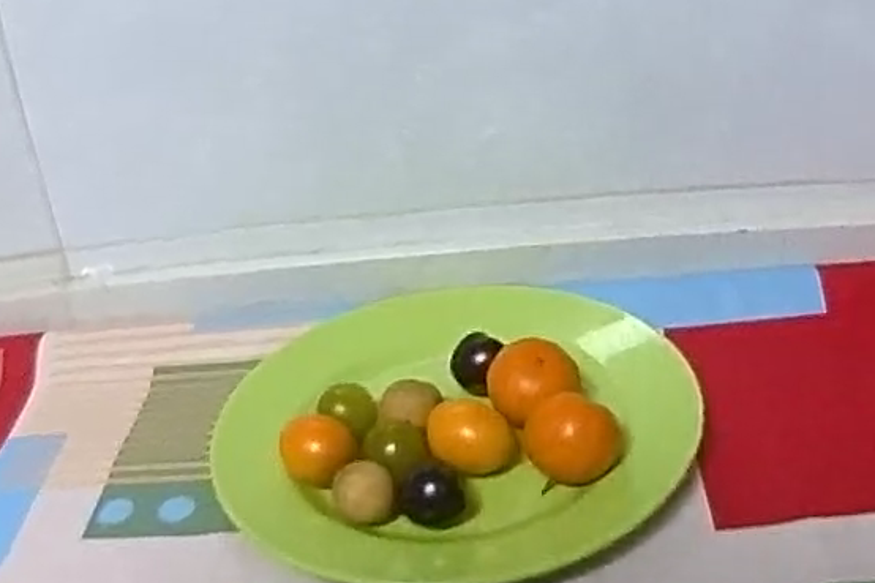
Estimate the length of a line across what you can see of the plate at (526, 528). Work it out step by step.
Real size ≈ 21.6 cm
Edges: (211, 468), (701, 414)
Apparent size = √((701 − 211)² + (468 − 414)²) = 493 px
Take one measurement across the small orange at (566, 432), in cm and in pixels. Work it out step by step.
Real size ≈ 3.9 cm
Edges: (539, 405), (606, 472)
Apparent size = √((606 − 539)² + (472 − 405)²) = 95 px
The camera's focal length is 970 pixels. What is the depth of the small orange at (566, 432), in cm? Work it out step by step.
Depth = focal length × real size / apparent size = 970 × 3.9 / 95 = 39.8 cm
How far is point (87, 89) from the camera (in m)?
0.48
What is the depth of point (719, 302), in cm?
50.9
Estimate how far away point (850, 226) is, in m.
0.51
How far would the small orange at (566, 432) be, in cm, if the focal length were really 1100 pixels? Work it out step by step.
Depth = focal length × real size / apparent size = 1100 × 3.9 / 95 = 45.2 cm
